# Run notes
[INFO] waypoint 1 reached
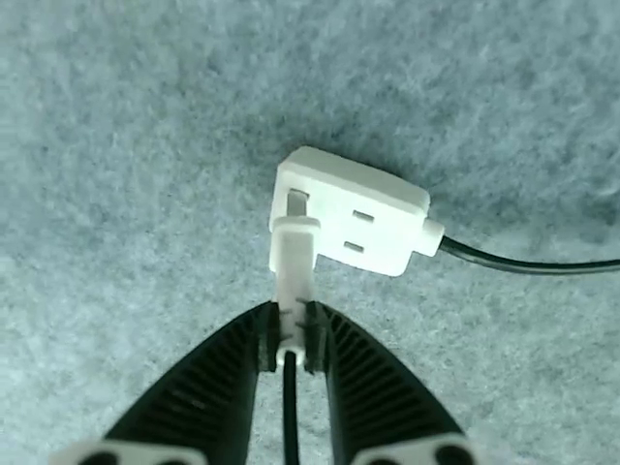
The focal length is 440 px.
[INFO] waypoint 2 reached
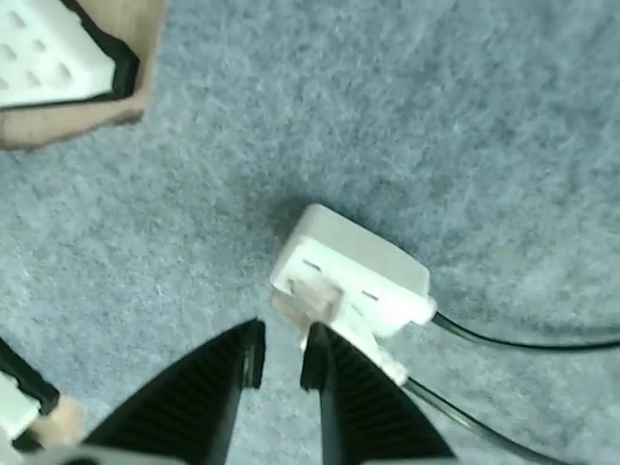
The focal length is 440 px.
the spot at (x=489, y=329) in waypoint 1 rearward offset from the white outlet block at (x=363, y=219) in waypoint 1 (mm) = 27
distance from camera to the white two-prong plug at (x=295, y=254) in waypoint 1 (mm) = 126
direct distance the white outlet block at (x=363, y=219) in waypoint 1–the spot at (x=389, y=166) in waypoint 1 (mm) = 22
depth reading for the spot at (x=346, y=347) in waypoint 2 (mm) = 106
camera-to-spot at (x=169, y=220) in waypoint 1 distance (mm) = 172
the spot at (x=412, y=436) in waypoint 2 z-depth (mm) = 80
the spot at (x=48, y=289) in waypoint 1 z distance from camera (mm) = 198
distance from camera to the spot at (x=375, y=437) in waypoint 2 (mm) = 80
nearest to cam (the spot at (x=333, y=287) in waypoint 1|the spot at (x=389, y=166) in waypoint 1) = spot at (x=389, y=166) in waypoint 1
